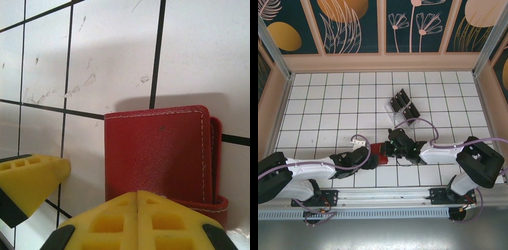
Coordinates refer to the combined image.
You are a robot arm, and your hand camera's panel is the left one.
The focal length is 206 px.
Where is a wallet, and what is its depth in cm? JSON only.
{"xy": [156, 156], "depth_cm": 11.3}
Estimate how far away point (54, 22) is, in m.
0.207
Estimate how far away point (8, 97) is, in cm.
28.5
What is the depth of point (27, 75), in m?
0.247
